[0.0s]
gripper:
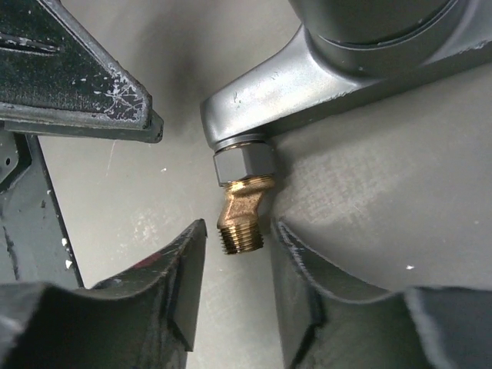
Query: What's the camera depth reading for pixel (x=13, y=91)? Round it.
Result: 0.10 m
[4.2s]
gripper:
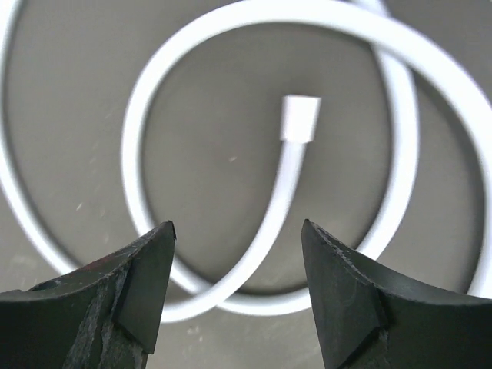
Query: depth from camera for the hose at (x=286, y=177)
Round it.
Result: 0.20 m
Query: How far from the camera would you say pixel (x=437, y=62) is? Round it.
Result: 0.16 m
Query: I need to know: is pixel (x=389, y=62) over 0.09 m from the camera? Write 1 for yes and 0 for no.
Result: 1
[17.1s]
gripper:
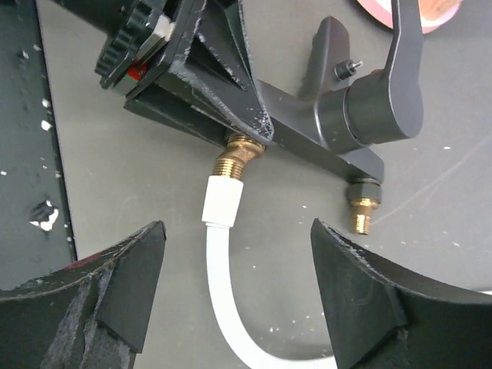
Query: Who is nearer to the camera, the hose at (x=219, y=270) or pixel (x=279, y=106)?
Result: The hose at (x=219, y=270)
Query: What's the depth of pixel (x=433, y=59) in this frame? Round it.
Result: 0.37 m
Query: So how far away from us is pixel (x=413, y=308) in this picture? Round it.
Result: 0.06 m
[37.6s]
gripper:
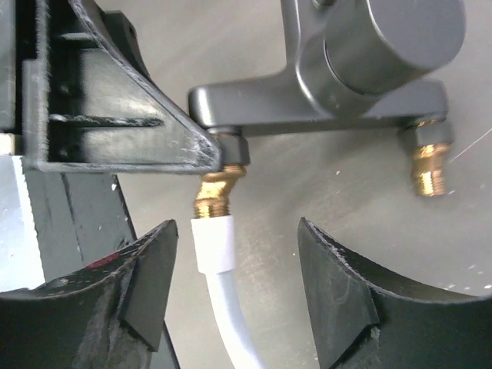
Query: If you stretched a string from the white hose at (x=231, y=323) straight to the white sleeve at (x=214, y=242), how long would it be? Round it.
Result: 0.04 m
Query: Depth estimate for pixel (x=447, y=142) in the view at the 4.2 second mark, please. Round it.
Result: 0.18 m
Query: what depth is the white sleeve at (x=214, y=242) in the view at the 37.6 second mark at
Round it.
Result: 0.16 m
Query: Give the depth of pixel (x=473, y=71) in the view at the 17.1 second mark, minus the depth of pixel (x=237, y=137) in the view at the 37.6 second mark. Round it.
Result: 0.24 m
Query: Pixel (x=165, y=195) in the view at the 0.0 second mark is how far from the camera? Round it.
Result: 0.19 m
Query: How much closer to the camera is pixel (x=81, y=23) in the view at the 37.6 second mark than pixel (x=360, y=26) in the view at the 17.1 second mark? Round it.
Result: 0.20 m
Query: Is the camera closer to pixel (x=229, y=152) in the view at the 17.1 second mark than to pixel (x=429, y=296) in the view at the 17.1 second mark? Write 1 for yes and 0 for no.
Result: 0
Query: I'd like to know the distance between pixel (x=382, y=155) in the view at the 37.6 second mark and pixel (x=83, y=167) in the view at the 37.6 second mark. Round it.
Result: 0.20 m
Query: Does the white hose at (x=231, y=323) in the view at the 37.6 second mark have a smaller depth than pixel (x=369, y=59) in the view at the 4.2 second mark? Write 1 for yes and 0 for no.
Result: 1
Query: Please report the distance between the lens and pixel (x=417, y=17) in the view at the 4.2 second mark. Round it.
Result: 0.17 m
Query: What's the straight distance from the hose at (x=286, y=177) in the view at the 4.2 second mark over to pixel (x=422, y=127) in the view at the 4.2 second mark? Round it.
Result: 0.09 m
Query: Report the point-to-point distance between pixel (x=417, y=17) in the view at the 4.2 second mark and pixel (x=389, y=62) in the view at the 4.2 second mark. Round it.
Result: 0.03 m
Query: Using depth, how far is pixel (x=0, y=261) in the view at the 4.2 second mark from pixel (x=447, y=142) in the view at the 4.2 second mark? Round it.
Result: 0.46 m
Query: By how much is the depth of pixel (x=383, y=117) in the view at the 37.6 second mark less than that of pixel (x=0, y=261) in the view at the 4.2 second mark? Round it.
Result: 0.17 m
